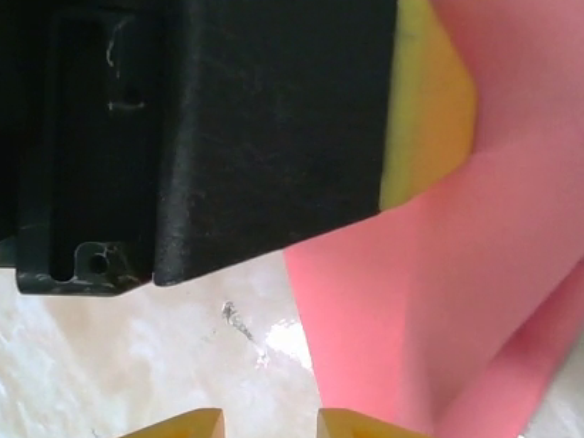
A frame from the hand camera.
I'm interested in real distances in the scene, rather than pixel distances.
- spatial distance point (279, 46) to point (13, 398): 21 cm.
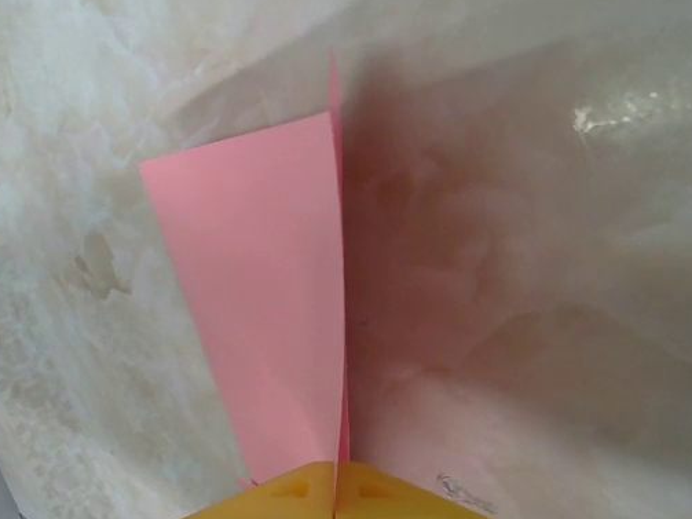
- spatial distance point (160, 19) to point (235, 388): 11 cm.
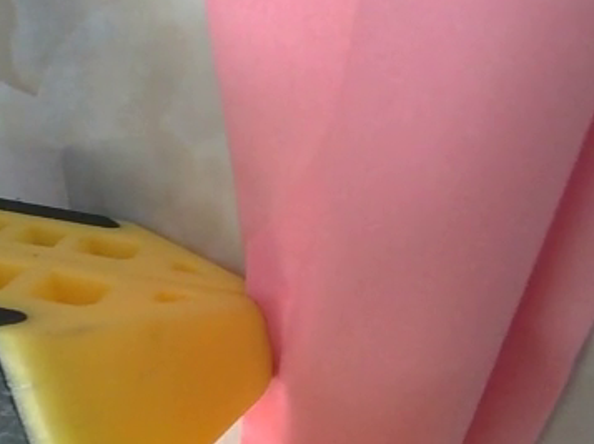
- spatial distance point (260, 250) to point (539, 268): 4 cm.
